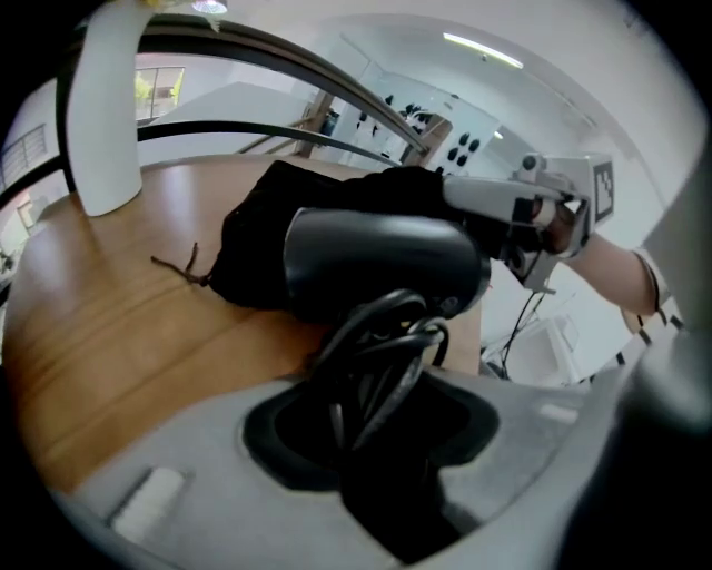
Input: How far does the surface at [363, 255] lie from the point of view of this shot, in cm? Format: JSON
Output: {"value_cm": 9.6}
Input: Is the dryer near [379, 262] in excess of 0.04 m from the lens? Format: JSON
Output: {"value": true}
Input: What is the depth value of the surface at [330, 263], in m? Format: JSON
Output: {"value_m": 0.096}
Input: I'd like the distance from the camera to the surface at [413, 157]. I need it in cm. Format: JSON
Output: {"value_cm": 103.1}
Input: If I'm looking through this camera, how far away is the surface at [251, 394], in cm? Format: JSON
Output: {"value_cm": 6.1}
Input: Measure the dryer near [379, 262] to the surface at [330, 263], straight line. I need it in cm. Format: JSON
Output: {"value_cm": 2.8}
